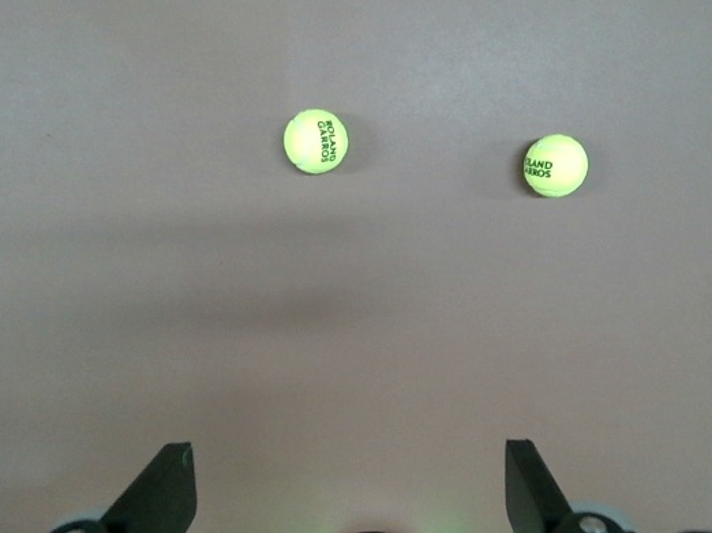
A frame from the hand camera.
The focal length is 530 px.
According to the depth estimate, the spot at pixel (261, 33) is fifty-eight centimetres from the camera.
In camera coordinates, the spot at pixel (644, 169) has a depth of fifty-nine centimetres.
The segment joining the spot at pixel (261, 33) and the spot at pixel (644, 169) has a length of forty-seven centimetres.
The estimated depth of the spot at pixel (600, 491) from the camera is seventy centimetres.
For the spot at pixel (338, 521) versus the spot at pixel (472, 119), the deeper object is the spot at pixel (338, 521).
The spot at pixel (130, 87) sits sixty-one centimetres from the camera.
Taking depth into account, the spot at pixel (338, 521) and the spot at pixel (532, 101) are sixty centimetres apart.
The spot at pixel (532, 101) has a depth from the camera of fifty-eight centimetres.
